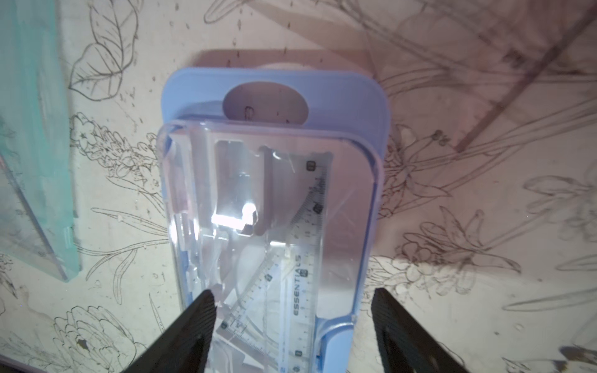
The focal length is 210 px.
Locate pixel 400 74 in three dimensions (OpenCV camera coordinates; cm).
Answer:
(4.5, -4.2, 8.7)

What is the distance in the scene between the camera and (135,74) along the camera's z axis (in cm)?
11.2

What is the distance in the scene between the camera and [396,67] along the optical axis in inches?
3.42

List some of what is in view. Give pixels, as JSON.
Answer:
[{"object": "clear ruler", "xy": [306, 290]}]

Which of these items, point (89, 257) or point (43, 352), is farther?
point (43, 352)

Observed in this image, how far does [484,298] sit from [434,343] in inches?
2.84

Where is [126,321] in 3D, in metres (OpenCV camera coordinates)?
(-0.146, 0.113, 0.183)

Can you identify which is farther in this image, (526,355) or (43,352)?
(43,352)

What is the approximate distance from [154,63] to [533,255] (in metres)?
0.204

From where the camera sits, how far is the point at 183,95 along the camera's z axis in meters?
0.094

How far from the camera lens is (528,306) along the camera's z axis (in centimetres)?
10.5

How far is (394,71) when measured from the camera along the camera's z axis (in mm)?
87

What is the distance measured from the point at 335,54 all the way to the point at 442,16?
0.041 m

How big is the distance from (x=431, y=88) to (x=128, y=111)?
15.5 cm

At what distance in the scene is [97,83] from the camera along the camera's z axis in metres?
0.119

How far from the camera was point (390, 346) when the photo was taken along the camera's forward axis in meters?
0.082

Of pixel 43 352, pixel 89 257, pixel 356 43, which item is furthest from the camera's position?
pixel 43 352

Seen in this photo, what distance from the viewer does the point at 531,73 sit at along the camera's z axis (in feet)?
0.258
